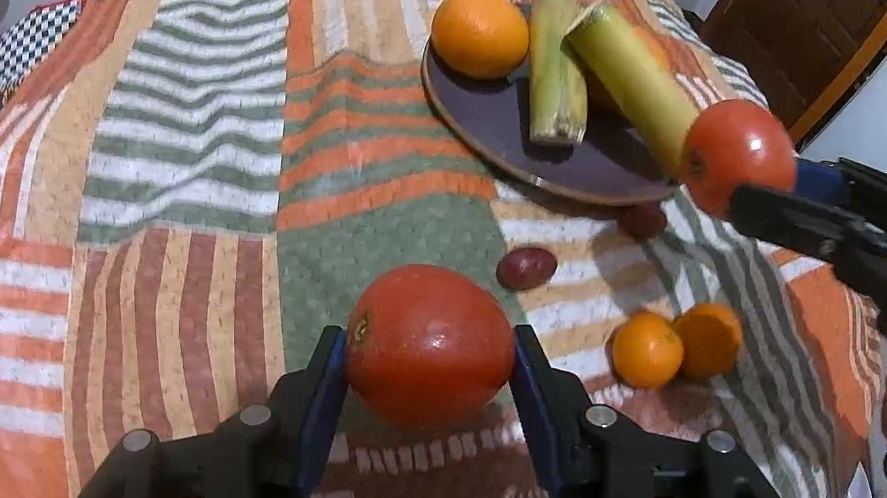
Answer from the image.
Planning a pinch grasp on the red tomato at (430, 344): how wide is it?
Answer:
Close to 4.3 cm.
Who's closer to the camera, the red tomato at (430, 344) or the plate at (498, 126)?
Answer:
The red tomato is closer.
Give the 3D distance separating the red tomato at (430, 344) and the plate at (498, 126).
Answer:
They're about 17.0 cm apart.
